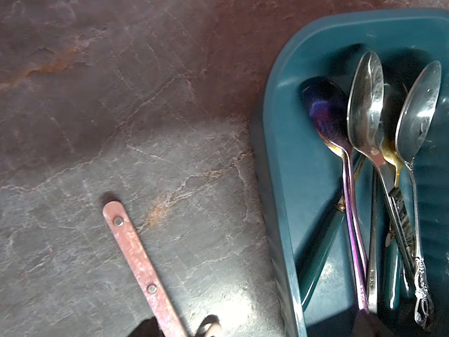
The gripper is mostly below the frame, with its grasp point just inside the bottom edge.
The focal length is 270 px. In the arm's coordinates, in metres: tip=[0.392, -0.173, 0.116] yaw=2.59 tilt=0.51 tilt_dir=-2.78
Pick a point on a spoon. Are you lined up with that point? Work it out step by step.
Spoon: pixel (325, 101)
Where the gripper would land: (212, 244)
Error right in the picture ≈ 0.083 m
Error up in the picture ≈ 0.097 m
Picture right, in the arm's axes = (cos(yaw), sin(yaw)) = (cos(2.59), sin(2.59)) = (-0.852, 0.524)
Picture up, in the arm's axes = (-sin(yaw), cos(yaw)) = (-0.524, -0.852)
Move = error right × picture right + error up × picture up = 0.083 × (-0.852, 0.524) + 0.097 × (-0.524, -0.852) = (-0.122, -0.039) m
New position = tip + move = (0.392, -0.173) + (-0.122, -0.039) = (0.270, -0.212) m
Distance to move = √((-0.122)² + (-0.039)²) = 0.128 m
Lined up (within 0.02 m)? 0.128 ≥ 0.02, so no
